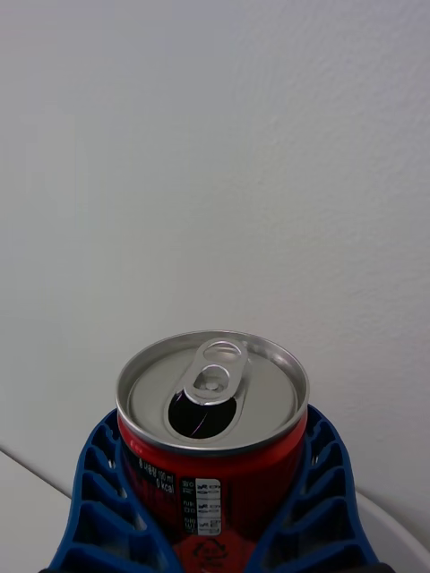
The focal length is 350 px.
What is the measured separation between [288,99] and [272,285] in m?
0.091

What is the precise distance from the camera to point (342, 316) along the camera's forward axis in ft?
0.593

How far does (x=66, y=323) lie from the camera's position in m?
0.302

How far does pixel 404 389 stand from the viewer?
6.91 inches

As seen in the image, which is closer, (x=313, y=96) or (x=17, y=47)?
(x=313, y=96)

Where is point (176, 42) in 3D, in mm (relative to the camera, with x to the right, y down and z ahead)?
(-18, -125, 176)

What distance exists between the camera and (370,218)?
158 millimetres

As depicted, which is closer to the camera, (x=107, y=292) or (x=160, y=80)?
(x=160, y=80)

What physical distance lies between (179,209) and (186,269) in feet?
0.121

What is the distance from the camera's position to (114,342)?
0.278m

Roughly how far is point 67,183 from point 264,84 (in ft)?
0.496

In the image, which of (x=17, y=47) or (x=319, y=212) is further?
(x=17, y=47)

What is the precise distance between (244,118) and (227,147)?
1.6 cm

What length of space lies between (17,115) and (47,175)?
48 mm

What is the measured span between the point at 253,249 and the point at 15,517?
492 millimetres

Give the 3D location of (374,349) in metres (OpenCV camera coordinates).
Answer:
(0.083, 0.031, 0.178)

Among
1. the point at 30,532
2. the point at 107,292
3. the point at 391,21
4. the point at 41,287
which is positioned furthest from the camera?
the point at 30,532

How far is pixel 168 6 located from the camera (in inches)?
6.77

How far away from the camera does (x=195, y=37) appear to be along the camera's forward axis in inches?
6.69

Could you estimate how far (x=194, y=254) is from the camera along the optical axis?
0.697ft

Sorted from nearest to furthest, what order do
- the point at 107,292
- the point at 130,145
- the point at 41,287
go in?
1. the point at 130,145
2. the point at 107,292
3. the point at 41,287

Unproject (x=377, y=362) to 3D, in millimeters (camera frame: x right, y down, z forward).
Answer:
(85, 37, 179)

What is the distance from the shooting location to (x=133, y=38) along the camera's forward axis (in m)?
0.186
